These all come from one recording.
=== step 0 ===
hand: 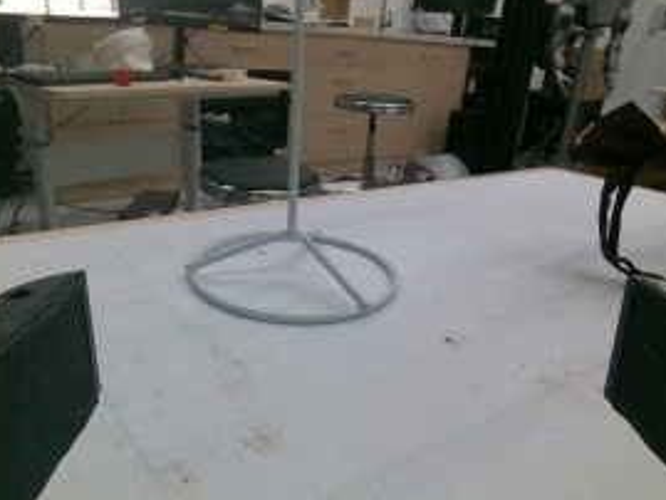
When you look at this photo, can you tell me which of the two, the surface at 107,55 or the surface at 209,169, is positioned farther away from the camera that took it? the surface at 107,55
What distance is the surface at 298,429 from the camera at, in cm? 22 cm
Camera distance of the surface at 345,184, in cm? 312 cm
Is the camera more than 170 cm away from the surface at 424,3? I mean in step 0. yes
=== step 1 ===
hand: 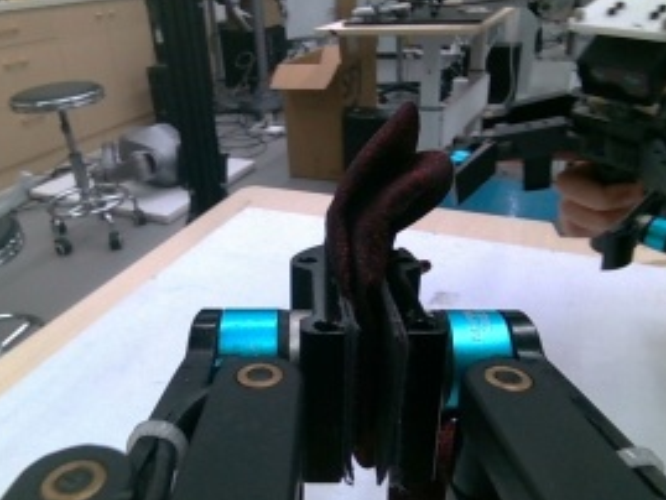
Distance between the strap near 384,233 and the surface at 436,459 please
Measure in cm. 4 cm
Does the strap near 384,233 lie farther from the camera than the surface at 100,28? no
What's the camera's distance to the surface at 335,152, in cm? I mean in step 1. 249 cm
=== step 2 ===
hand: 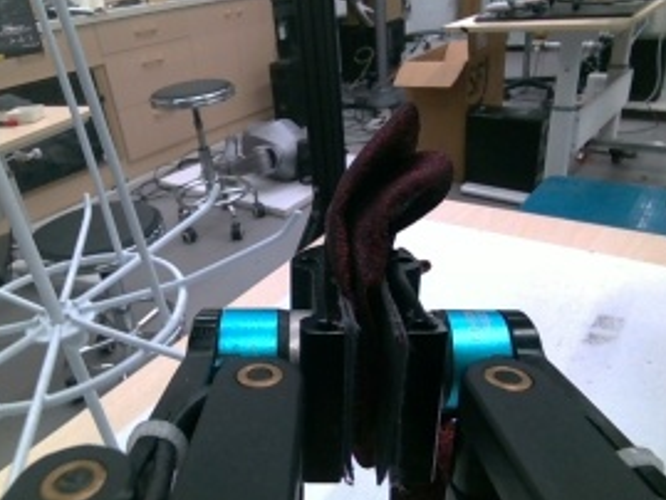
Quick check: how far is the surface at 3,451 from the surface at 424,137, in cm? 204 cm
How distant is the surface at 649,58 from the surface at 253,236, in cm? 251 cm
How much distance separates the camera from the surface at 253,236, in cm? 220 cm
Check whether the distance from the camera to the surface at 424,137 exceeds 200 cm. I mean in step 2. yes
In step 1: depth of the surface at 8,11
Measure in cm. 255 cm
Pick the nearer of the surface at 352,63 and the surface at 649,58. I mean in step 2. the surface at 649,58
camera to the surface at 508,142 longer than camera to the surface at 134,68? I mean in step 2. no
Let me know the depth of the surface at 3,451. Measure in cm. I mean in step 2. 135 cm
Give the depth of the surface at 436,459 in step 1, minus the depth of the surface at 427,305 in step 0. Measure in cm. -25 cm
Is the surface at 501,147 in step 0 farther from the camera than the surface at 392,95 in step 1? no
